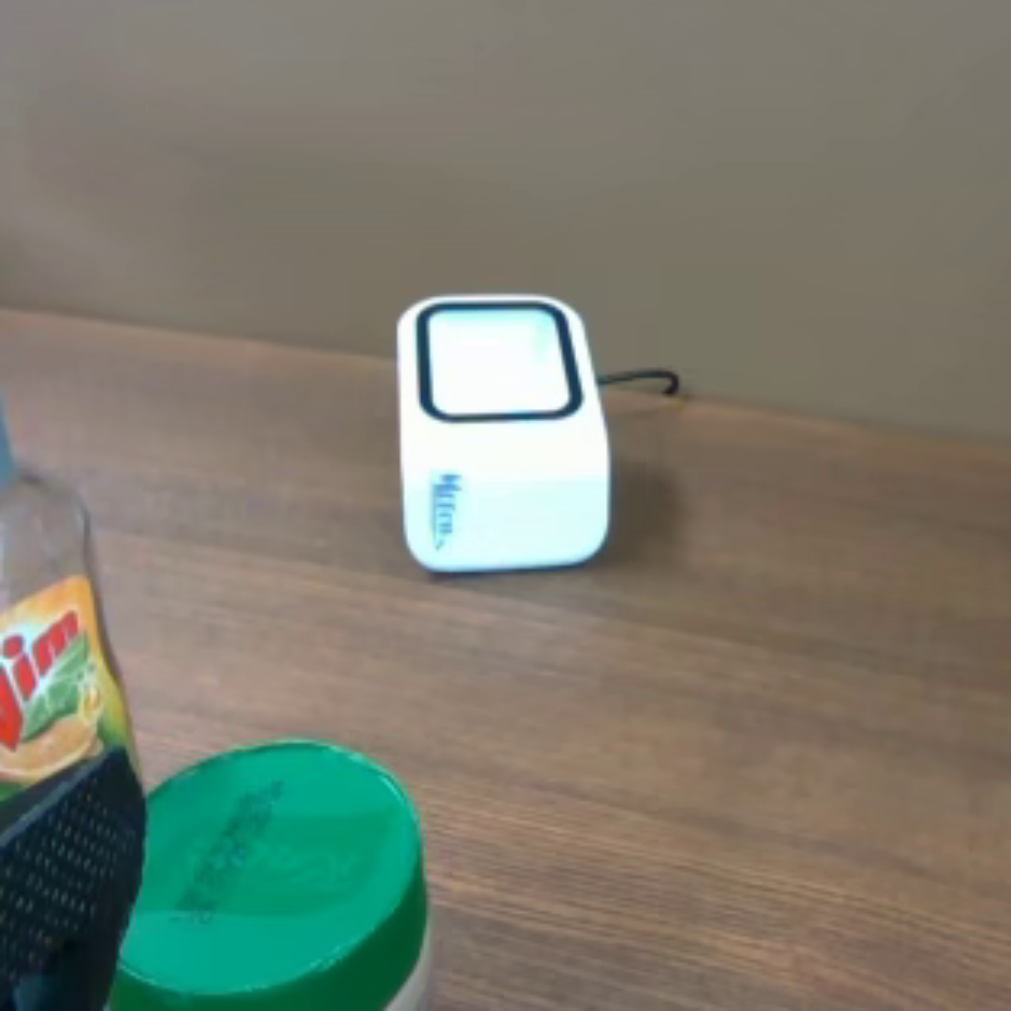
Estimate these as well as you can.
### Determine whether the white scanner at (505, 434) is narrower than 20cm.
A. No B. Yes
B. Yes

